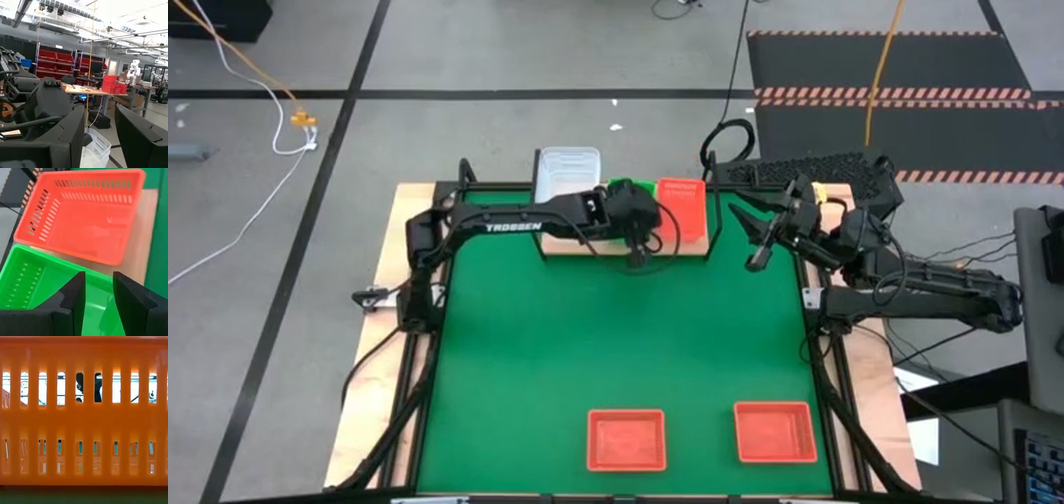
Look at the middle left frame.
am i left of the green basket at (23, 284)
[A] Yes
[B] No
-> B
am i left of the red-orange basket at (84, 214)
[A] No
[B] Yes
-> A
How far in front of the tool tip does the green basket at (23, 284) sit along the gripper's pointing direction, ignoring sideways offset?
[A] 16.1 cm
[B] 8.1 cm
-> B
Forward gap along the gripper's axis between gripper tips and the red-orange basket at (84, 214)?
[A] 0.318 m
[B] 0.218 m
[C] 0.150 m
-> C
